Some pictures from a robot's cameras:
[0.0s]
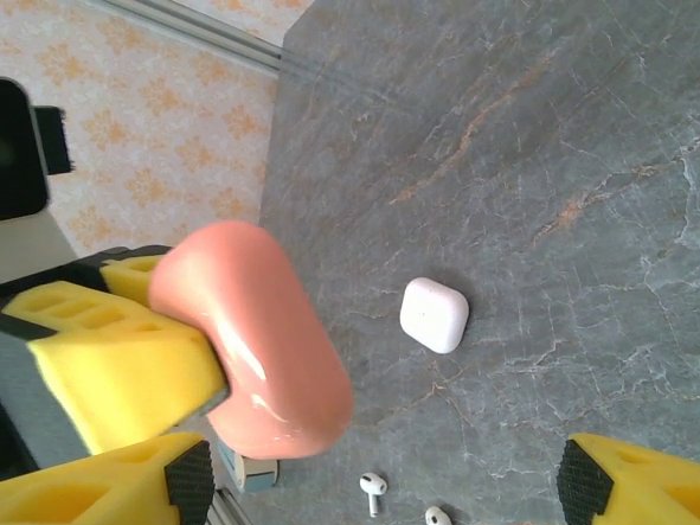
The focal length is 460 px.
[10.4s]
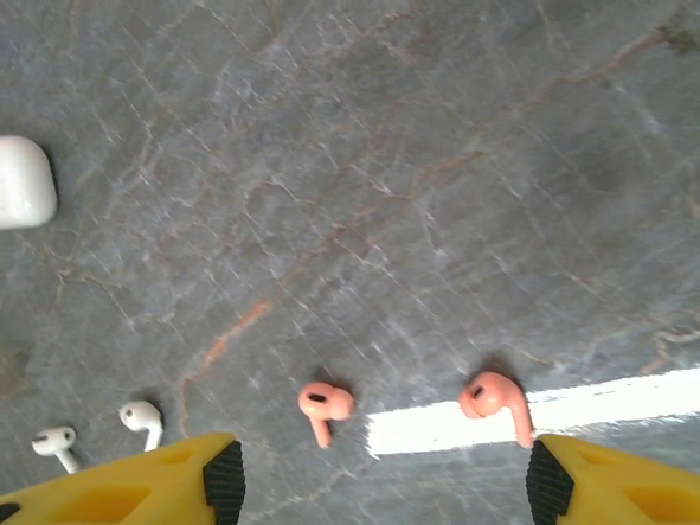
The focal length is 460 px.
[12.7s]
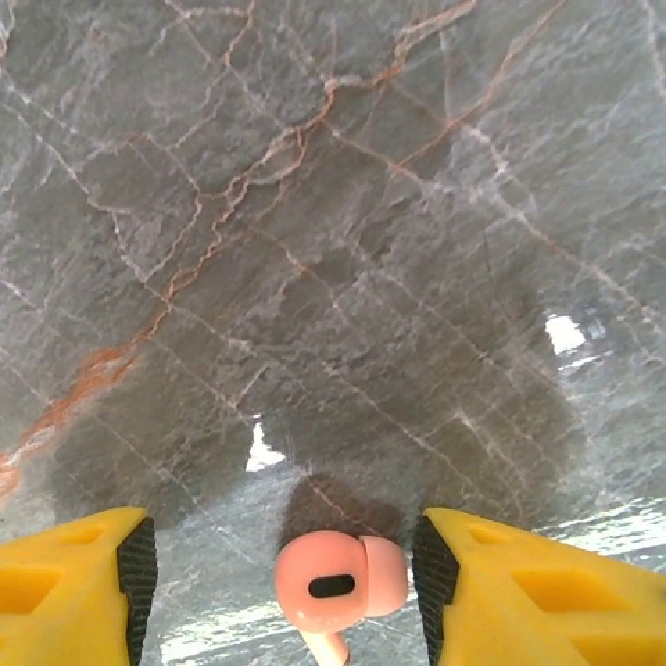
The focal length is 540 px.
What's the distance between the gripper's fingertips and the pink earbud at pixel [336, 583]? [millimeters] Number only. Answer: 14
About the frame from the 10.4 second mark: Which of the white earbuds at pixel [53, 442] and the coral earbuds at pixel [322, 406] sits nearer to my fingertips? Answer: coral earbuds
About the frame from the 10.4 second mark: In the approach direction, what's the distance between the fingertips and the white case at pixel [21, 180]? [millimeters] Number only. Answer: 153
